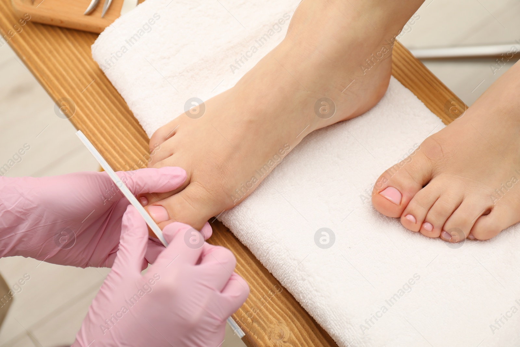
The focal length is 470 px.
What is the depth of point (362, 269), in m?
0.333
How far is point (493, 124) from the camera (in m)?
0.371
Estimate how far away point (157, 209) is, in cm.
34.4
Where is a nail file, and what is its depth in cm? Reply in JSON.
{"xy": [138, 208], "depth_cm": 31.7}
